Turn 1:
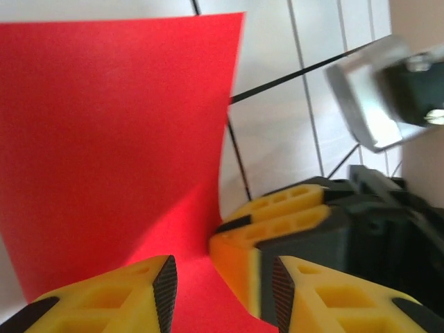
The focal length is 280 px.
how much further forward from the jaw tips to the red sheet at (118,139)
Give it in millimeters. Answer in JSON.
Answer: {"answer_mm": 37}
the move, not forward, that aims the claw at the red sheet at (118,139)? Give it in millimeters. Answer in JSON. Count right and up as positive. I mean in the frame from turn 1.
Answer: {"right_mm": -43, "up_mm": 33}
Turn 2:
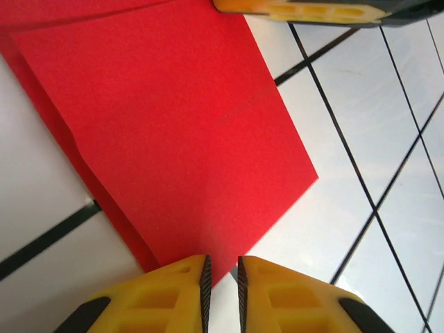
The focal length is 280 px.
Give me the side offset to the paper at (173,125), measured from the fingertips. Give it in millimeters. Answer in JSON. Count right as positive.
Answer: {"right_mm": -18}
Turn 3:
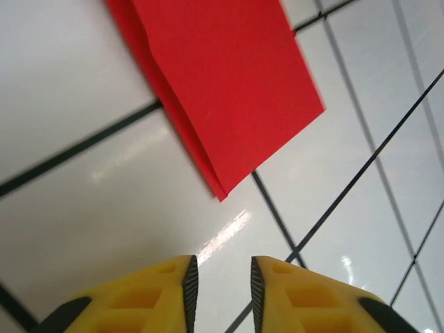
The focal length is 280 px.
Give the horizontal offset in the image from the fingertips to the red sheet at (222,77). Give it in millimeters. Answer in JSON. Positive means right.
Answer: {"right_mm": -1}
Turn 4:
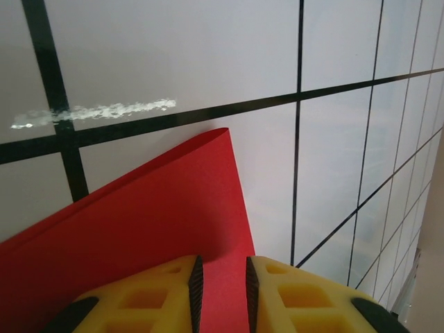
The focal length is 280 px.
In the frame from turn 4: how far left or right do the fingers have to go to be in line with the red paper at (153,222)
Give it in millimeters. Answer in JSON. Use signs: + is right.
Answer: {"right_mm": -21}
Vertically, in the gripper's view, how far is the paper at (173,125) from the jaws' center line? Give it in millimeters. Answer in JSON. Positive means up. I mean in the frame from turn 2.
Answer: {"up_mm": 43}
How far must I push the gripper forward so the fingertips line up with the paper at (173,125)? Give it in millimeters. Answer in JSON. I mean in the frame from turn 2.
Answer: {"answer_mm": 25}
